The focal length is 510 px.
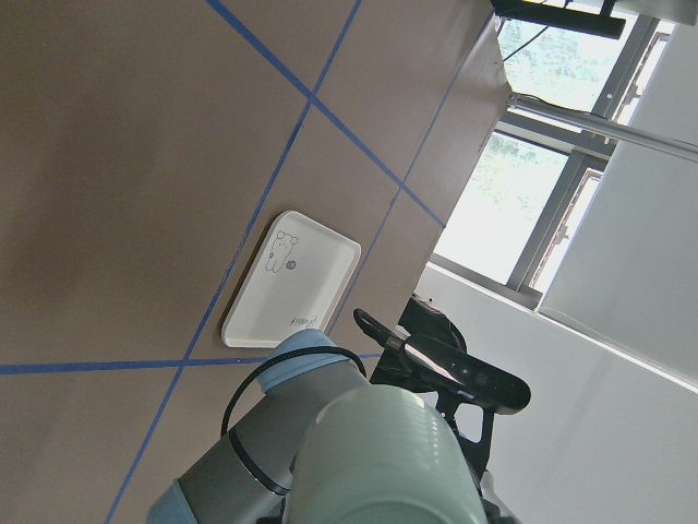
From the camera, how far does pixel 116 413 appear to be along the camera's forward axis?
2.036ft

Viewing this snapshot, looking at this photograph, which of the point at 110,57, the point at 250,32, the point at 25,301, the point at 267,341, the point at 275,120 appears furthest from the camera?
the point at 267,341

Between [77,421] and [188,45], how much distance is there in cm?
42.8

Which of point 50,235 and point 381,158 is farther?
point 381,158

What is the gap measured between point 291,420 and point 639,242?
225.5 centimetres

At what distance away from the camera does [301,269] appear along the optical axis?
0.837m

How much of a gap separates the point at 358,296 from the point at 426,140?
35.7cm

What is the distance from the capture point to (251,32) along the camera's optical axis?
1.775 ft

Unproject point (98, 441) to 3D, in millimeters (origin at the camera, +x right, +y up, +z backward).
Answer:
(-306, -217, -617)

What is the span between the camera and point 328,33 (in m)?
0.645

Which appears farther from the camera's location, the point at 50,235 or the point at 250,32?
the point at 250,32

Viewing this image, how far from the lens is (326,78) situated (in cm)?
68.3

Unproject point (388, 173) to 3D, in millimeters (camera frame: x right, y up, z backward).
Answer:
(75, 173, -959)

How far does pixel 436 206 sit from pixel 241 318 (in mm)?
674

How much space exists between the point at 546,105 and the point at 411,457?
4.445 ft

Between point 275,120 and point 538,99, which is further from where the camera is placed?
point 538,99

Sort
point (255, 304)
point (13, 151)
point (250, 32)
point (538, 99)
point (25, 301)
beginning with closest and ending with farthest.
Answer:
point (13, 151) < point (25, 301) < point (250, 32) < point (255, 304) < point (538, 99)

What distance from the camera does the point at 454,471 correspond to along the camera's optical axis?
144 mm

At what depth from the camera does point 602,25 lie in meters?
1.050

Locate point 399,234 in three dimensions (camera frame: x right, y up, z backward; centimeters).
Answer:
(11.4, 6.7, -113.4)

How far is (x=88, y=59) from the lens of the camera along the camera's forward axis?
41.4 centimetres

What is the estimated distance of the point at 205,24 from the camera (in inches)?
19.35

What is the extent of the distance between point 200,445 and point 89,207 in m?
0.485
